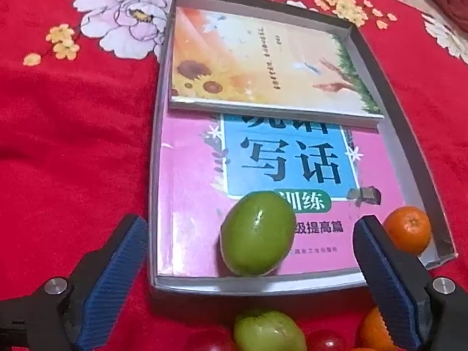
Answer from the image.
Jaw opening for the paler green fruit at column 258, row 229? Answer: 4.4 centimetres
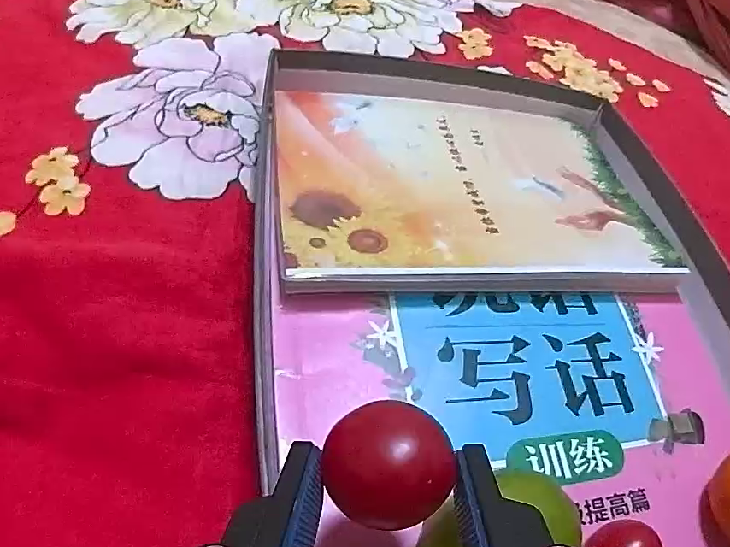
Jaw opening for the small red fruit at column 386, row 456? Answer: 3.0 centimetres
